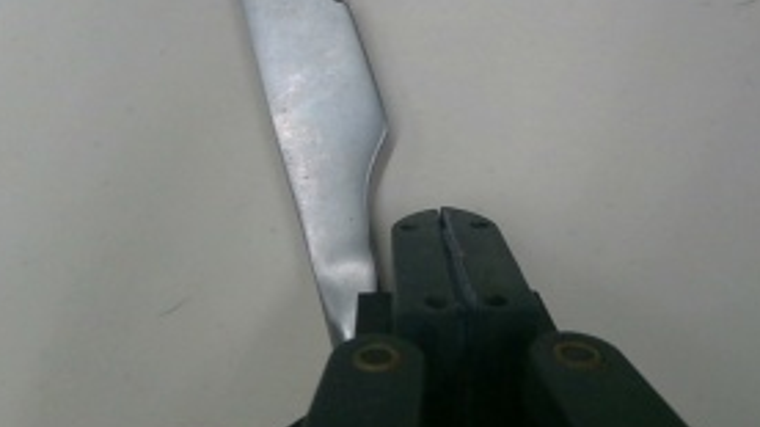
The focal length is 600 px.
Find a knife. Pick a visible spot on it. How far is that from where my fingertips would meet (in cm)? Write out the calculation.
Where the fingertips would meet: pixel (441, 257), depth: about 11.4 cm
Knife: pixel (323, 100), depth: about 11.8 cm
Ahead = object depth - fingertip depth = 11.8 - 11.4 = 0.4 cm
Right of the fingertips: about -2.3 cm
Down from the fingertips: about -3.1 cm
Distance = sqrt(ahead^2 + right^2 + down^2) = sqrt(0.4^2 + (-2.3)^2 + (-3.1)^2) = 3.9 cm
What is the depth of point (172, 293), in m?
0.114
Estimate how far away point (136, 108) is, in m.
0.119
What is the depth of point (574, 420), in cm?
6.0
